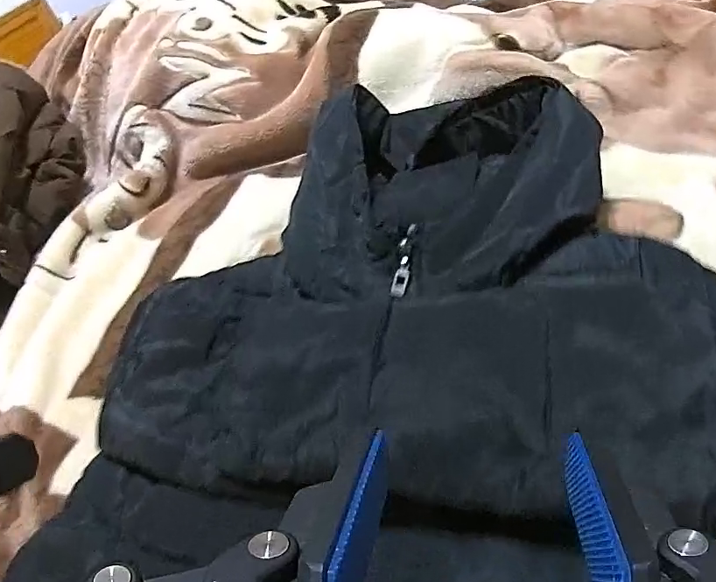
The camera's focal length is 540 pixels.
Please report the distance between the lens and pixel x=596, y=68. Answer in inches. 23.8
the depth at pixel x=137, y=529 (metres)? 0.317
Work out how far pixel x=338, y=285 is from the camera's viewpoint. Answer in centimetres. 42.6
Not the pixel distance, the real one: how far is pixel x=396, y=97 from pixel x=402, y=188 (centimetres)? 25.2
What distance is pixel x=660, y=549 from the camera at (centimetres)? 6.4
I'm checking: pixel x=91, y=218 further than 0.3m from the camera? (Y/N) Y
